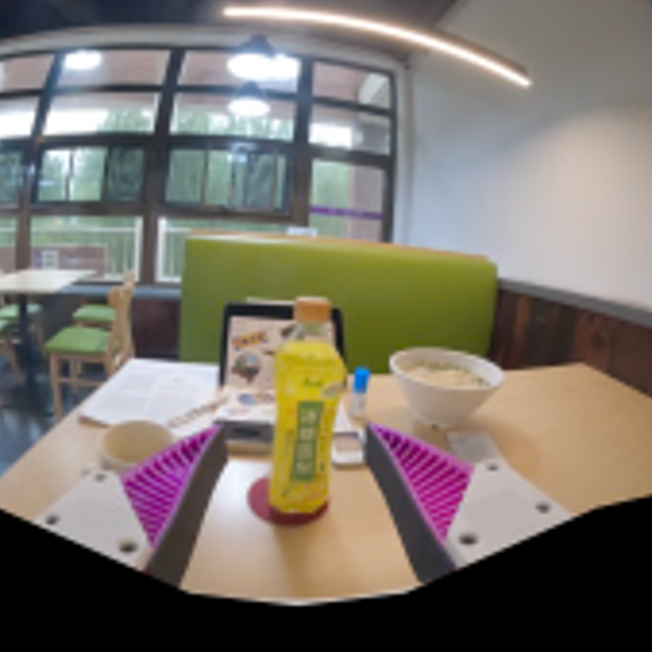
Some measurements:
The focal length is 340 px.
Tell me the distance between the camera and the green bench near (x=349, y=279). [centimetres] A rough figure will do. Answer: The depth is 125 cm.
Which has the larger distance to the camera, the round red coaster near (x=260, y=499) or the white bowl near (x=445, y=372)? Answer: The white bowl is further away.
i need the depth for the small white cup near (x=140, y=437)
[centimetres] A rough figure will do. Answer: The camera is 31 cm from the small white cup near (x=140, y=437).
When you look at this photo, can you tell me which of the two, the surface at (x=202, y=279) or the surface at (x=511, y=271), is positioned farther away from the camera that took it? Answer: Probably the surface at (x=511, y=271).
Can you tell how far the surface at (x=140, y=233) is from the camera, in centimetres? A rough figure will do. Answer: 266 cm from the camera.
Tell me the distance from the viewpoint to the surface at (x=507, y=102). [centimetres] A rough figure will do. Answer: About 142 cm.
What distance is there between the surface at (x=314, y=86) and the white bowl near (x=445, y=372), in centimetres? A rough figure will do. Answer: About 321 cm, straight-line.
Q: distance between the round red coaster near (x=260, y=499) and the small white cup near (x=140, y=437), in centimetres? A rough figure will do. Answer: 15 cm or so.
